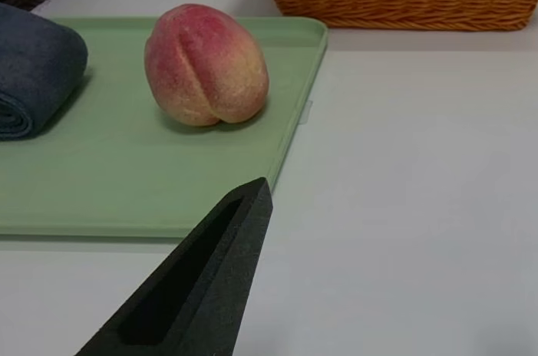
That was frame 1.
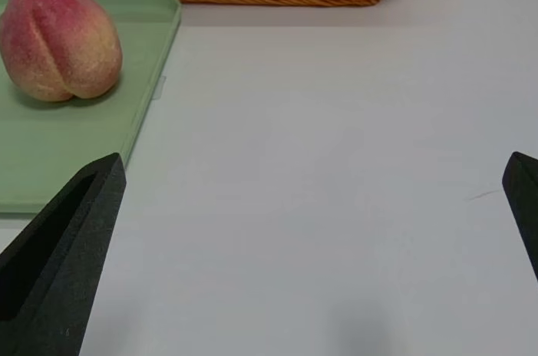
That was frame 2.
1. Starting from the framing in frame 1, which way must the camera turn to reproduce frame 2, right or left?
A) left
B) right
B)
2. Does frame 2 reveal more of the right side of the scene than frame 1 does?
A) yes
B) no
A)
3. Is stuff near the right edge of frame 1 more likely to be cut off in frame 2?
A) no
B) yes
A)
